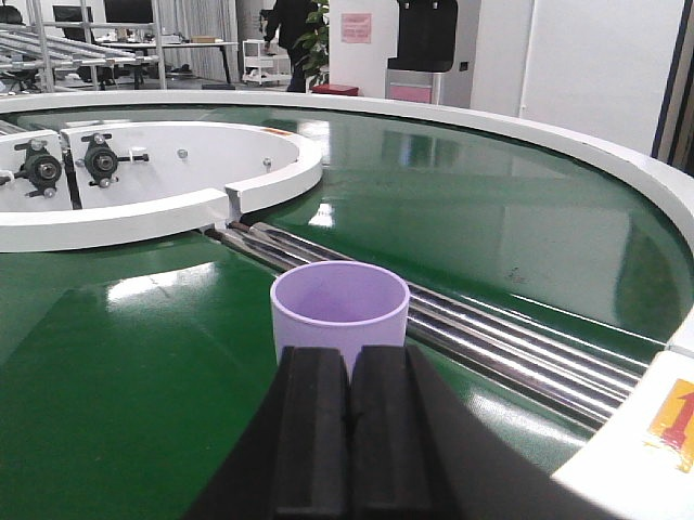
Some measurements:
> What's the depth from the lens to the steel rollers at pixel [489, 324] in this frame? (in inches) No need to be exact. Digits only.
18
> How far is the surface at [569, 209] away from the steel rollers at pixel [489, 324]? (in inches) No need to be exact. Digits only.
14
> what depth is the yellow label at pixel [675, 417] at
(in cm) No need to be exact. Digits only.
29
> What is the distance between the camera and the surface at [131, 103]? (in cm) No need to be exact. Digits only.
153
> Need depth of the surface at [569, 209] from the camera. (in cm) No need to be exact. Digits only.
74
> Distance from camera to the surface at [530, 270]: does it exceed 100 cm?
no
